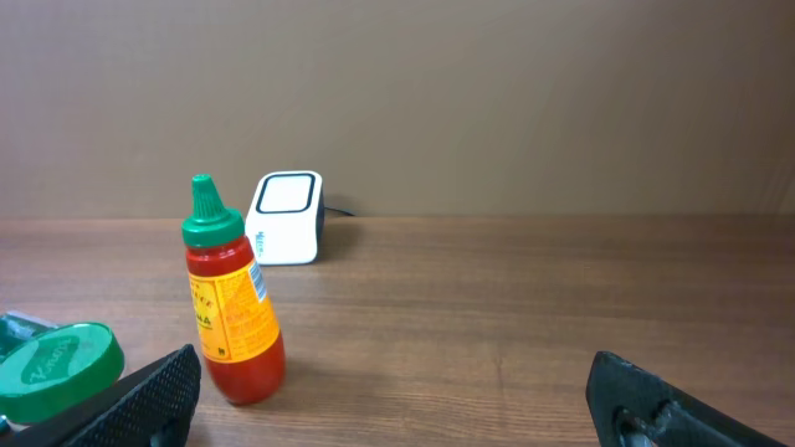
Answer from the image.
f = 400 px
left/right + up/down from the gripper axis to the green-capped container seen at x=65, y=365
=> 20.7 cm left and 11.5 cm down
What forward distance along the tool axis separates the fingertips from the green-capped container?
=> Approximately 11.7 cm
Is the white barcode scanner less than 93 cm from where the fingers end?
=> Yep
